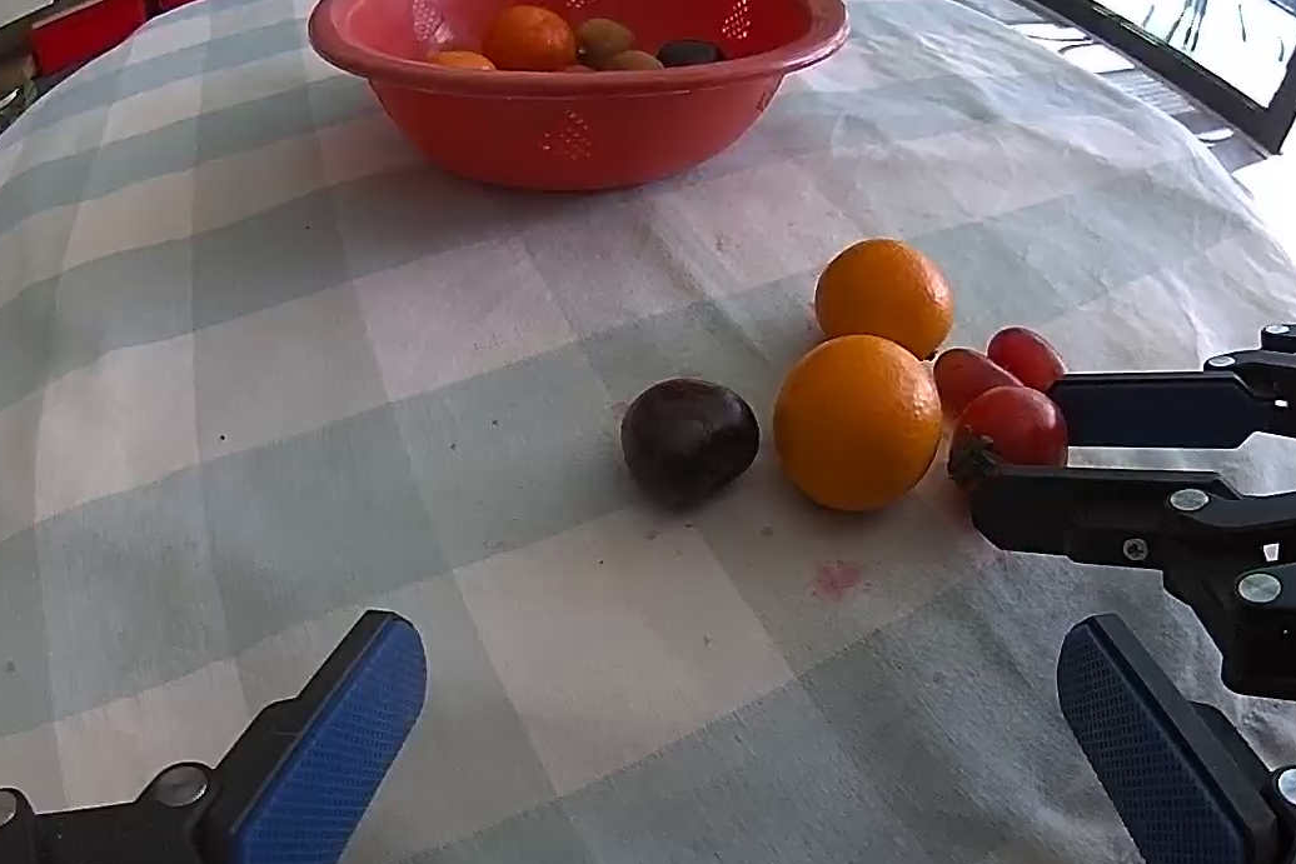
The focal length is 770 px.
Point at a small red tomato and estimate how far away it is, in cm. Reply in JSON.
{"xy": [1023, 353], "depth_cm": 20.8}
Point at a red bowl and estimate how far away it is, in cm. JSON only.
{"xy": [558, 133], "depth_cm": 21.1}
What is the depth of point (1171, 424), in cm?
16.5
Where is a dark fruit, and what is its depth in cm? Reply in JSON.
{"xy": [689, 432], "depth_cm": 16.5}
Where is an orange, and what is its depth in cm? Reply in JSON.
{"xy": [857, 426], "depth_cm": 16.1}
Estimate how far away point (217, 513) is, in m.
0.151
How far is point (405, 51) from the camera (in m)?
0.272
